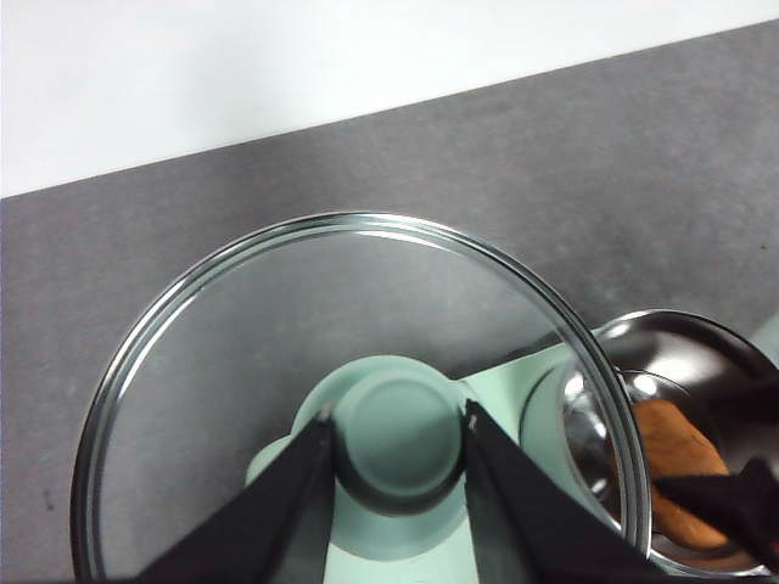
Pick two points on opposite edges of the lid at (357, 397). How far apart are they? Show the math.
Real size ≈ 15.2 cm
Edges: (95, 397), (626, 397)
Size in pixels = 626 − 95 = 531 px
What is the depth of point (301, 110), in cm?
55.8
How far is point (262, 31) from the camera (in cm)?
46.2
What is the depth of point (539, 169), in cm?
58.3
